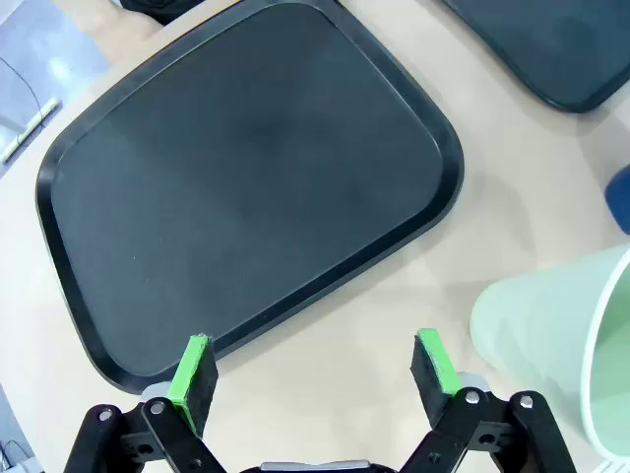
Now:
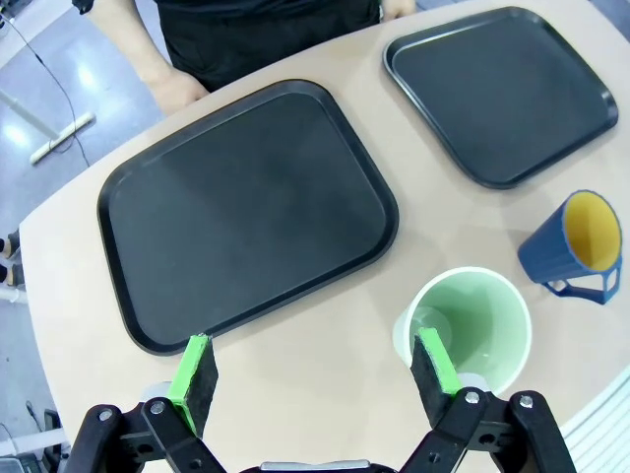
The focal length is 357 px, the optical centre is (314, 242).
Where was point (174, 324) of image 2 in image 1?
[152, 349]
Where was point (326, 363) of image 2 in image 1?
[379, 379]
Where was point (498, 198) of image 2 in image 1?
[573, 123]
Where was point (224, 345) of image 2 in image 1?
[227, 370]
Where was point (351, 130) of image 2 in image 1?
[373, 39]
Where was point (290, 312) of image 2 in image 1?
[318, 313]
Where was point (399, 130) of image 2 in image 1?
[435, 38]
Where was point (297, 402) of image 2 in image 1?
[344, 438]
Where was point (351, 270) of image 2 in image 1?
[405, 240]
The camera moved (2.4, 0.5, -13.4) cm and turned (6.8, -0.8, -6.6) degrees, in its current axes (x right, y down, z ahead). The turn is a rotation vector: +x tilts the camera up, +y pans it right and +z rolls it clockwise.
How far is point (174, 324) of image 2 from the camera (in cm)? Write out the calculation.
Match in image 1: (152, 349)
Lens distortion: too large to triangulate
Estimated depth ~ 38.1 cm
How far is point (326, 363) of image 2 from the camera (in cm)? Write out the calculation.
Match in image 1: (379, 379)
Lens distortion: too large to triangulate
Estimated depth ~ 35.9 cm
